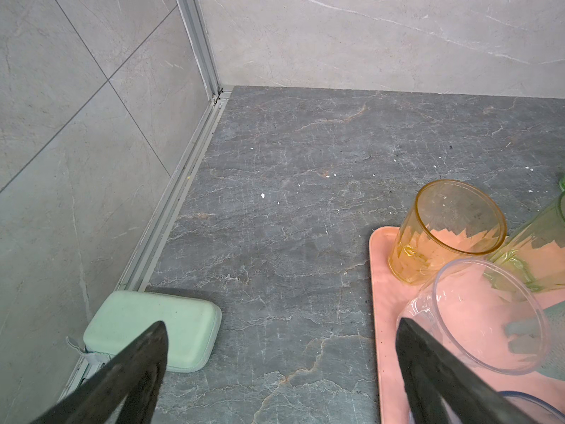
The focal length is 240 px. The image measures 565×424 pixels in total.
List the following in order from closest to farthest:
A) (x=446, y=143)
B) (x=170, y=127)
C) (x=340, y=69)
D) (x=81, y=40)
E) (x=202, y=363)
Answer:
1. (x=202, y=363)
2. (x=81, y=40)
3. (x=446, y=143)
4. (x=170, y=127)
5. (x=340, y=69)

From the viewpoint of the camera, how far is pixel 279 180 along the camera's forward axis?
0.458 meters

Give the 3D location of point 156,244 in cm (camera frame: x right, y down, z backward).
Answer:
(-21.9, 5.1, -41.5)

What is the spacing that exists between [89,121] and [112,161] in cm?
6.4

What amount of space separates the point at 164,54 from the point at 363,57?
0.438m

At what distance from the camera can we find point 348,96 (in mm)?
572

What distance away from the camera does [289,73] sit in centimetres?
60.1

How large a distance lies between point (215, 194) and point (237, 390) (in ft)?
0.949

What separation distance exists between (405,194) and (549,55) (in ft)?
1.449

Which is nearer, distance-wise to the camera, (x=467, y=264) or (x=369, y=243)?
(x=467, y=264)

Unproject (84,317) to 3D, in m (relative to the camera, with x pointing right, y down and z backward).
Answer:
(-0.306, 0.151, -0.373)

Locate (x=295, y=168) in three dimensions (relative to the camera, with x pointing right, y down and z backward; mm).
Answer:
(26, -83, -471)

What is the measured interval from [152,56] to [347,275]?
0.508 m

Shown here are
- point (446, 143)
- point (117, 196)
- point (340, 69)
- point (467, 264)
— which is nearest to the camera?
point (467, 264)

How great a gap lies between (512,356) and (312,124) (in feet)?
1.510

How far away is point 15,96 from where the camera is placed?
0.254 m

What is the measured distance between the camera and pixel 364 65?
556 mm

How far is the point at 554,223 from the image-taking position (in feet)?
0.792

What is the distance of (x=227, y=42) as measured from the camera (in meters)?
0.572

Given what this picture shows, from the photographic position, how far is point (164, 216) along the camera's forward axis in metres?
0.469

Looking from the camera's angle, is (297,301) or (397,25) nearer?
(297,301)

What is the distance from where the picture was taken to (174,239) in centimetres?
41.1

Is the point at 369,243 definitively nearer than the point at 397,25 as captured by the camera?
Yes
